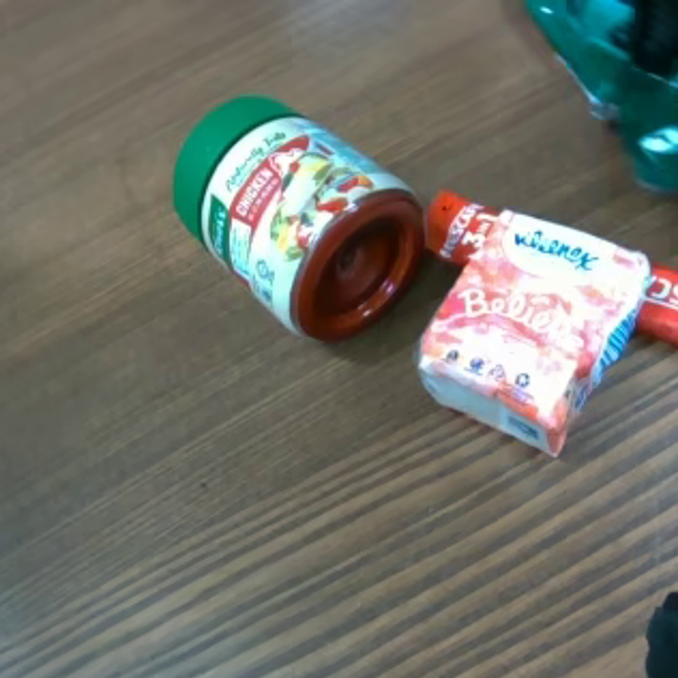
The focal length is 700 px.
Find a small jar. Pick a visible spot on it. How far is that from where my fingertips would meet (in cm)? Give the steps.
Where the fingertips would meet: pixel (288, 634), depth ≈ 9.5 cm
Small jar: pixel (303, 215), depth ≈ 22.9 cm
Forward = object depth − fingertip depth = 22.9 − 9.5 = 13.4 cm
Right of the fingertips ≈ 0.4 cm
Down from the fingertips ≈ -9.0 cm
Total distance = √(forward² + right² + down²) = √(13.4² + 0.4² + (-9.0)²) = 16.1 cm
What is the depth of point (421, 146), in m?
0.324
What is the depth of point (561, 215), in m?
0.285
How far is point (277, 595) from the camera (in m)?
0.227
